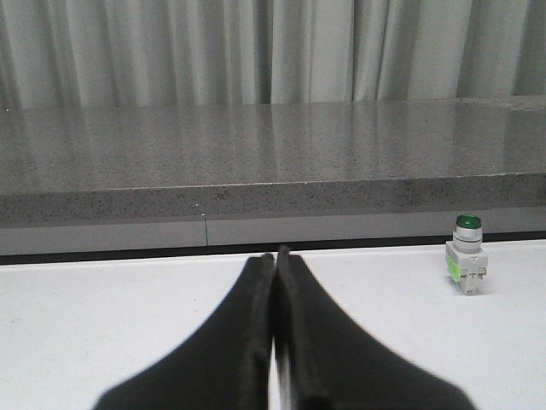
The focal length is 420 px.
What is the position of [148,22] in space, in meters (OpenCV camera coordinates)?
(-0.313, -0.406, 1.048)

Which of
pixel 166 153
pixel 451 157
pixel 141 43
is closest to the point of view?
pixel 451 157

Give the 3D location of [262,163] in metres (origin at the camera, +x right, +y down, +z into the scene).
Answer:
(-0.016, -0.032, 0.598)

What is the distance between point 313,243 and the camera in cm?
56.2

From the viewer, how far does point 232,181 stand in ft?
1.723

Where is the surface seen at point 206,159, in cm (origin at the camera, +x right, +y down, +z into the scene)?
(-10.1, -4.0, 62.6)

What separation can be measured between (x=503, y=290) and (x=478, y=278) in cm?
3.8

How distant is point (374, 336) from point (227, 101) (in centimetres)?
87.1

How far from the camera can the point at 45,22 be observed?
3.500 ft

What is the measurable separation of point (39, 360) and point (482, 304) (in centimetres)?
42.9

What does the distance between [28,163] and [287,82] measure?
2.203 ft

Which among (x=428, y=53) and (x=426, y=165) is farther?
(x=428, y=53)

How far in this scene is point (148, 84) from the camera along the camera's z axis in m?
1.097

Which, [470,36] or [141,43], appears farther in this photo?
[470,36]

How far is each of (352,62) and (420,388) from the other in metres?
1.107

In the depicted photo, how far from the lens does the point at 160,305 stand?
1.469 ft

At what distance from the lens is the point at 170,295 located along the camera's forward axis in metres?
0.464

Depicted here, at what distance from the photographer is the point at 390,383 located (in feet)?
0.198

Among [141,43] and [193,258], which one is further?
[141,43]

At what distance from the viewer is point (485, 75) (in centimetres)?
119.7

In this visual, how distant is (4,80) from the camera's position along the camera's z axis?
1.104 metres

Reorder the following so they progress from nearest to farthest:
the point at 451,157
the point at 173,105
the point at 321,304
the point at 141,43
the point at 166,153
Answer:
1. the point at 321,304
2. the point at 451,157
3. the point at 166,153
4. the point at 141,43
5. the point at 173,105

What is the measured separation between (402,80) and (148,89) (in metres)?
0.687
